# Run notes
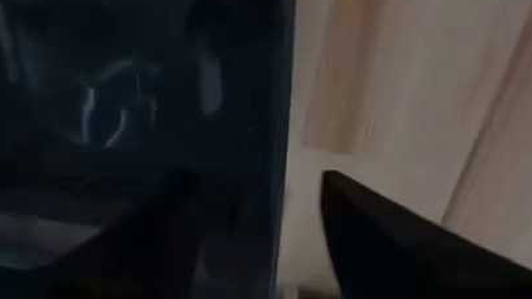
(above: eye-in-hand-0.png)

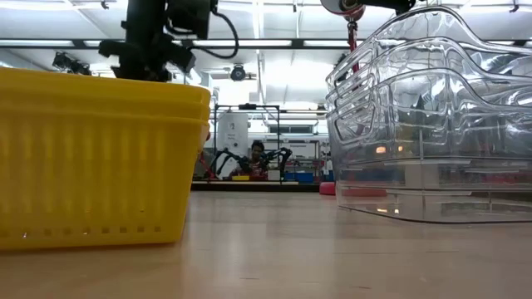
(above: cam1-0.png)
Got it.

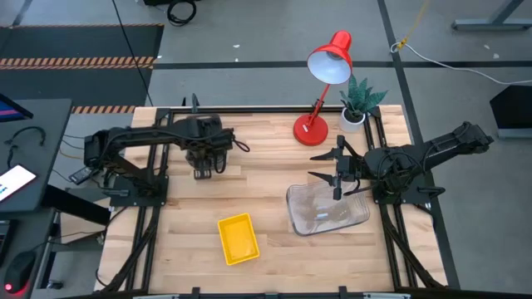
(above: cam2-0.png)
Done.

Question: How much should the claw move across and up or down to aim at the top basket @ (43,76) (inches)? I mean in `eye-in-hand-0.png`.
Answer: Correction is 4 inches to the left and 0 inches up.

